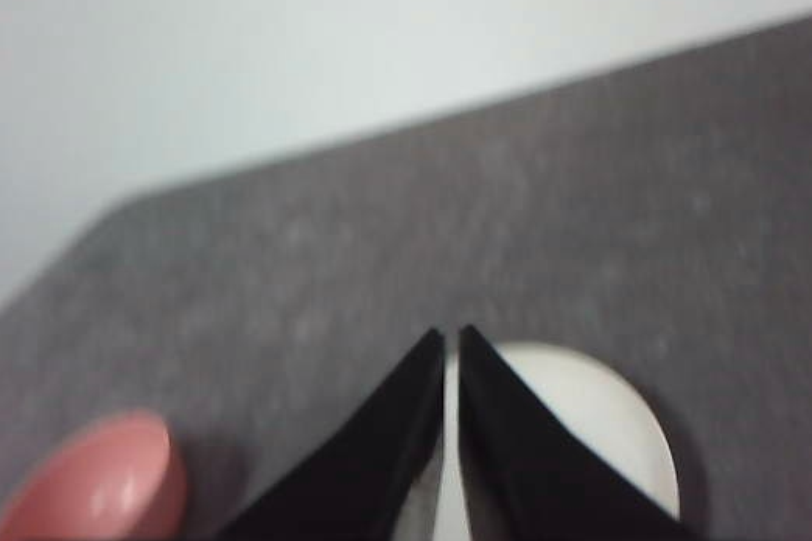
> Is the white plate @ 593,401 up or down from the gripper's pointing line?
down
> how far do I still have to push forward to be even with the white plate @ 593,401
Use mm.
217
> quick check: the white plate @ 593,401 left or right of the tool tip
right
